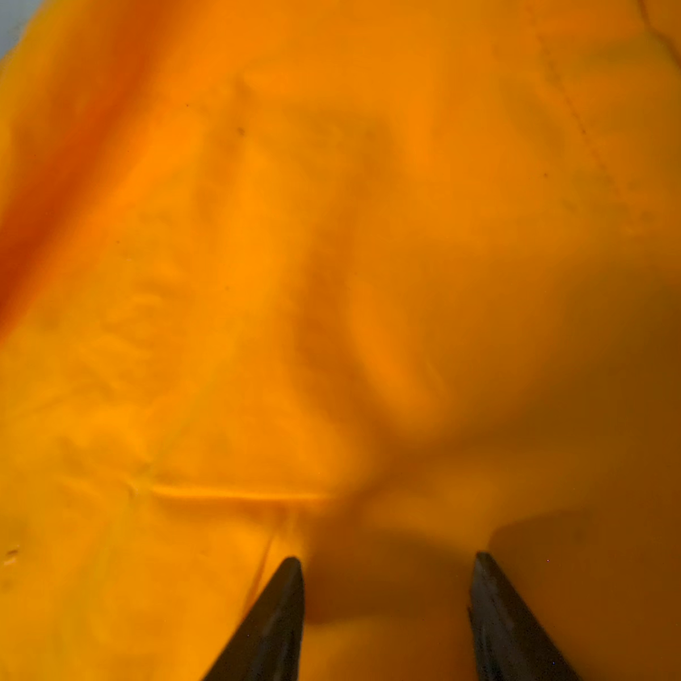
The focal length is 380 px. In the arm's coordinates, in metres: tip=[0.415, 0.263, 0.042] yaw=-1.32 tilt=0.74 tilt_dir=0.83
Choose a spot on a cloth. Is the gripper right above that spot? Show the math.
Cloth: pixel (377, 289)
Going straight down, the gripper lands at: (376, 571)
Error right in the picture ≈ 0.001 m
Error up in the picture ≈ 0.066 m
Picture right, in the arm's axes = (cos(yaw), sin(yaw)) = (cos(-1.32), sin(-1.32)) = (0.248, -0.969)
Picture up, in the arm's axes = (-sin(yaw), cos(yaw)) = (0.969, 0.248)
Move = error right · picture right + error up · picture up = 0.001 · (0.248, -0.969) + 0.066 · (0.969, 0.248) = (0.064, 0.015) m
Goal = tip + move = (0.415, 0.263) + (0.064, 0.015) = (0.479, 0.278) m
Distance to move = √(0.064² + 0.015²) = 0.066 m
Lined up (within 0.02 m)? 0.066 ≥ 0.02, so no
